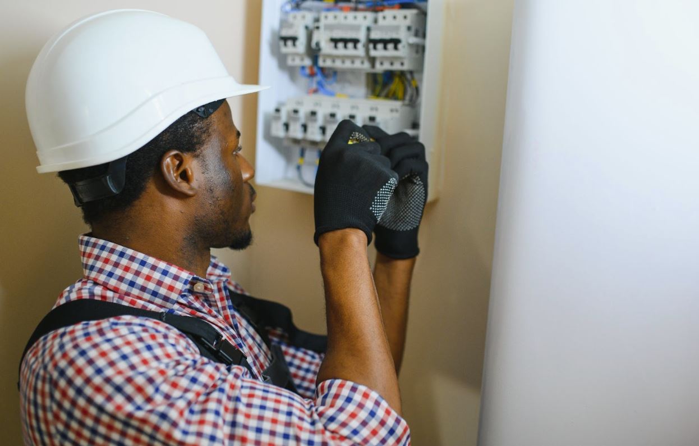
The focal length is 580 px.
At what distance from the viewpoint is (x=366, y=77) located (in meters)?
1.28

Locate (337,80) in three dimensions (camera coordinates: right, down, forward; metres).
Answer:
(-0.03, -0.32, 1.31)

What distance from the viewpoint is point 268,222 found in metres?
1.49

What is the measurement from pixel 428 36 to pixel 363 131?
0.26 metres

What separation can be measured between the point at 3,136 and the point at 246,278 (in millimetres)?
698

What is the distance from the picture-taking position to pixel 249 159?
4.75 feet

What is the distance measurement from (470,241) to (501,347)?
13.9 inches

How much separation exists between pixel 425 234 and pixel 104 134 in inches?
27.7

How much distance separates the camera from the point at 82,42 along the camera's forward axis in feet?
2.62

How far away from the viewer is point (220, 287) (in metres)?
1.01

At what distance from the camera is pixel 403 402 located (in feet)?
4.45

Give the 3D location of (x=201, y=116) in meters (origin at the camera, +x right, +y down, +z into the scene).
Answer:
(-0.23, -0.16, 0.89)

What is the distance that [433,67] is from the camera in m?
1.15

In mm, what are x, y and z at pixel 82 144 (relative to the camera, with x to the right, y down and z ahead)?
(-372, -109, 812)

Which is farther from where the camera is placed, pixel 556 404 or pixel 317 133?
pixel 317 133

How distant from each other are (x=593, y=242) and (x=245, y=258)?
923mm

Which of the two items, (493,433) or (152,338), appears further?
(493,433)

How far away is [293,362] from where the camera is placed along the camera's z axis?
3.85 feet

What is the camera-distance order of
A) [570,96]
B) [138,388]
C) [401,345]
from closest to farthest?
[138,388]
[570,96]
[401,345]

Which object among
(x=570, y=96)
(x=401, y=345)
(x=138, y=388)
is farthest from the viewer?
(x=401, y=345)

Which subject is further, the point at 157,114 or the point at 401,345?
the point at 401,345

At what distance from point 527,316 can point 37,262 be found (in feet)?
2.76

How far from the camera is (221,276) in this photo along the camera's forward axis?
3.43 ft
